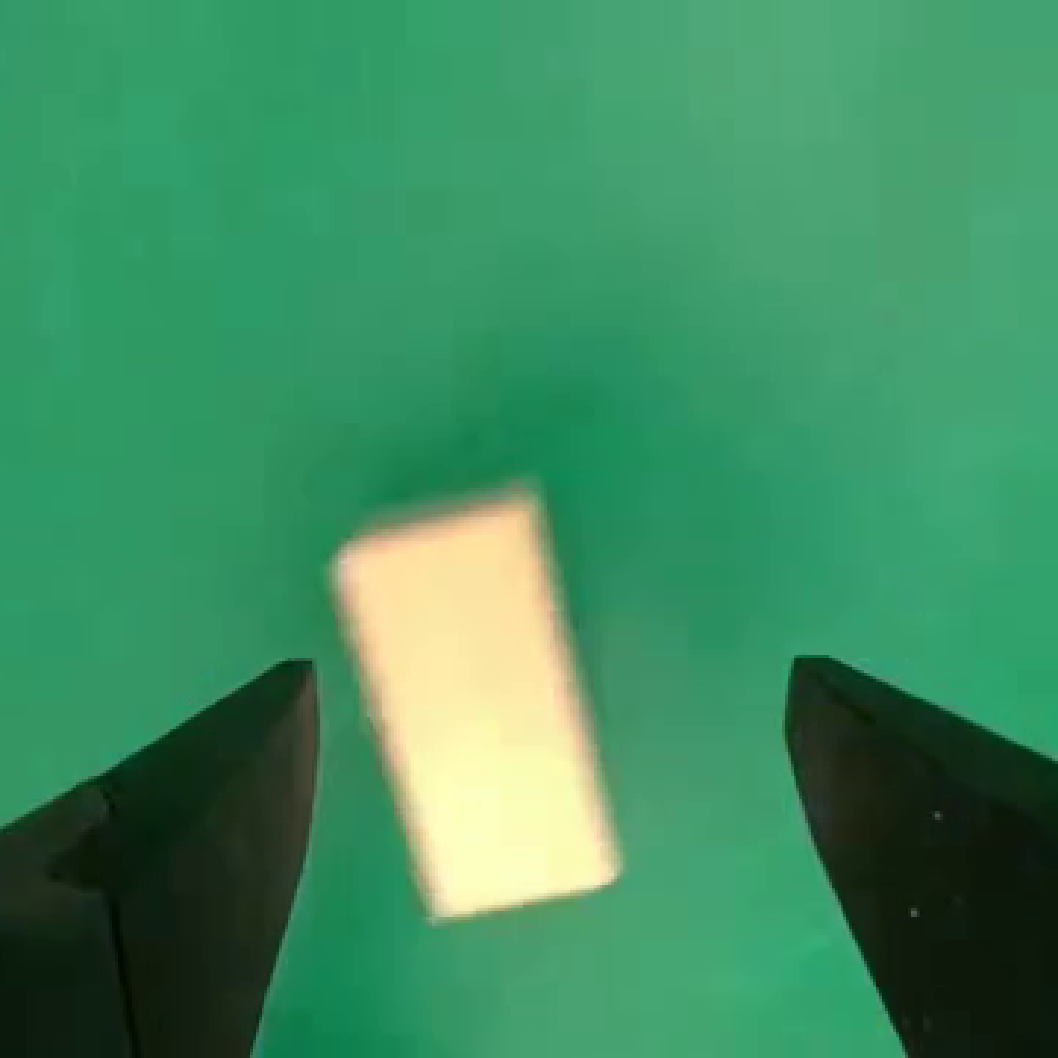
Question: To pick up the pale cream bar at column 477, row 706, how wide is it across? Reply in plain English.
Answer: 3.2 centimeters wide.

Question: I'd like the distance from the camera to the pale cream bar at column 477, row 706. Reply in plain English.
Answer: That's 14.3 centimeters.

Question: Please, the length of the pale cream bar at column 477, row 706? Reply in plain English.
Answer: I'd put the pale cream bar at column 477, row 706 at 6.3 centimeters.

